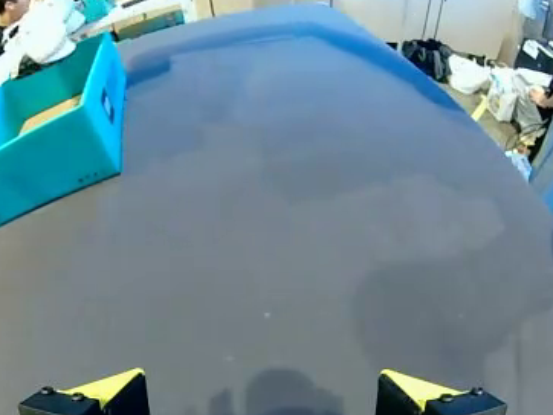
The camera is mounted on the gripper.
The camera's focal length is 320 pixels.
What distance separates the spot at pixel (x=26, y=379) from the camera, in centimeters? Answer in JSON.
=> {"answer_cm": 26.9}
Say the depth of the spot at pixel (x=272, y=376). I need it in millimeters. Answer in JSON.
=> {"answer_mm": 284}
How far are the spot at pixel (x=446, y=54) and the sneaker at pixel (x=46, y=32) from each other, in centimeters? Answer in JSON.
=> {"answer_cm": 250.4}
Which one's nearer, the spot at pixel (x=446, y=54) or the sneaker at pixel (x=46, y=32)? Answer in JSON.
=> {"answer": "sneaker at pixel (x=46, y=32)"}
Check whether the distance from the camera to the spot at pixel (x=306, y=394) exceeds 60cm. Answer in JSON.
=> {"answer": false}
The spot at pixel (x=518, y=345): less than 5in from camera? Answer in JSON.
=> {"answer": false}
